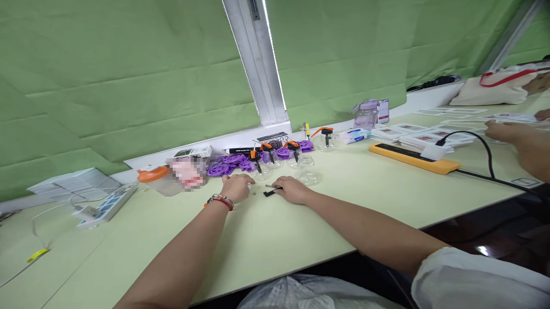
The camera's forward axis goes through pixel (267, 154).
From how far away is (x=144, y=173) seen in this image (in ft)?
1.496

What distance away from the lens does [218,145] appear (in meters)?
0.677

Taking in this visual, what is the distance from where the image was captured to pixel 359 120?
27.22 inches

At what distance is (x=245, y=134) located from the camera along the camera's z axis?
696 millimetres

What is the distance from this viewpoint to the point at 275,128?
0.715 meters

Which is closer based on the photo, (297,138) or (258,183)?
(258,183)

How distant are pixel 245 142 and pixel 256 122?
0.461 feet

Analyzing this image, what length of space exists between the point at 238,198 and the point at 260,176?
8.04 inches

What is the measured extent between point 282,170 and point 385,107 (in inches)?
28.02

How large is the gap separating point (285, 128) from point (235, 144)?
0.935ft

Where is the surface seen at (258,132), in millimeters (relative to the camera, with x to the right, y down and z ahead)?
(-44, -151, 703)

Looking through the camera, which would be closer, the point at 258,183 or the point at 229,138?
the point at 258,183

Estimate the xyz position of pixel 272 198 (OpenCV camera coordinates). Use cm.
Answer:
(1.6, 17.3, 40.5)

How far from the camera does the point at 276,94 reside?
0.667 metres

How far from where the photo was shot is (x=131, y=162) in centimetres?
64.7

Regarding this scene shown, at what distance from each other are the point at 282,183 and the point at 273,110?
1.730 feet

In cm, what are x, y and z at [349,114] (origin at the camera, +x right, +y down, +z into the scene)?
(44.0, -28.6, 73.3)

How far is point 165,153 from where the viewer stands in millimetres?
620

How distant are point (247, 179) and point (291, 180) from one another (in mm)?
121

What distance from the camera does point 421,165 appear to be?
39.2 cm
